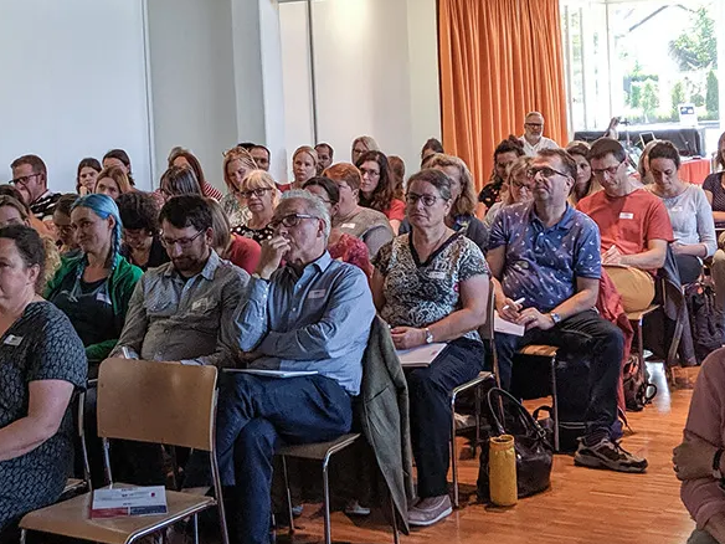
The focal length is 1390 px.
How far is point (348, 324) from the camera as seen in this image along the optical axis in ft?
14.1

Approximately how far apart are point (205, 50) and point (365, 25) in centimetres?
245

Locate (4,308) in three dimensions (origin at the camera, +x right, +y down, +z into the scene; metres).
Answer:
(-0.97, 0.10, 3.70)

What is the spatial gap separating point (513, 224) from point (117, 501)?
2.78 m

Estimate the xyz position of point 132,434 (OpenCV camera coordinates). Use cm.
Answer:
(-65, 46, 387)

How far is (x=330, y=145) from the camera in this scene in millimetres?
11204

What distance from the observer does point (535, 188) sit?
5.77 meters

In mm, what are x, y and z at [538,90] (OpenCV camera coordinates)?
(1883, -1970, 15550)

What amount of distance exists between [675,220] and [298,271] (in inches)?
138

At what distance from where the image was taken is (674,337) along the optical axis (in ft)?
23.7

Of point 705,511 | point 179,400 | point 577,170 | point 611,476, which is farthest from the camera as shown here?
point 577,170

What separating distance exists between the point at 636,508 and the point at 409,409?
3.20 ft

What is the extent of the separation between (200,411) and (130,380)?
0.86 ft

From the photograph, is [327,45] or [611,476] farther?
[327,45]

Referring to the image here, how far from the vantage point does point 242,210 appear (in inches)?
290

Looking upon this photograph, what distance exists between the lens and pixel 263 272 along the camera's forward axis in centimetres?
441

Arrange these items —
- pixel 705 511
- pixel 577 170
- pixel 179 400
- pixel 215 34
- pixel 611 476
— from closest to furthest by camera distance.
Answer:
pixel 705 511 → pixel 179 400 → pixel 611 476 → pixel 577 170 → pixel 215 34

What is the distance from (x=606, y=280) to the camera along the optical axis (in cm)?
609

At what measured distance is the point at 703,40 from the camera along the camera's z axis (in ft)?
60.4

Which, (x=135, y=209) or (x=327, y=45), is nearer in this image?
(x=135, y=209)

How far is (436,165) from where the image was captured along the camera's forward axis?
21.1ft

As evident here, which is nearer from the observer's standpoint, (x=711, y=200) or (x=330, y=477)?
(x=330, y=477)

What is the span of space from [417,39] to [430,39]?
131mm
